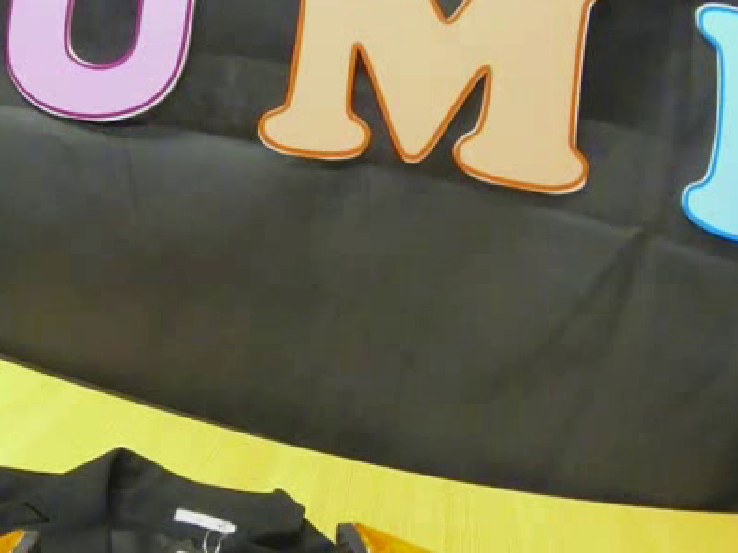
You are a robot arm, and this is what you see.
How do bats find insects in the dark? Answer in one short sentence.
Many bats make high-pitched calls and listen for the echoes.
What distance separates the spot at pixel (x=45, y=524) from the camera, in inches?
16.2 inches.
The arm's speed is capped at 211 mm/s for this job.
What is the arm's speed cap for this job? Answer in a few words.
211 mm/s
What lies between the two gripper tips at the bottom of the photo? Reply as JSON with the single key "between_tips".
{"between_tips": "black fabric"}
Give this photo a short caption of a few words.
Big pastel letters on a dark backdrop
From where this photo was taken, how far away is the spot @ (x=585, y=550), in inches?
22.0 inches.
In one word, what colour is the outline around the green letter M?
Orange (the M itself is tan, not green)
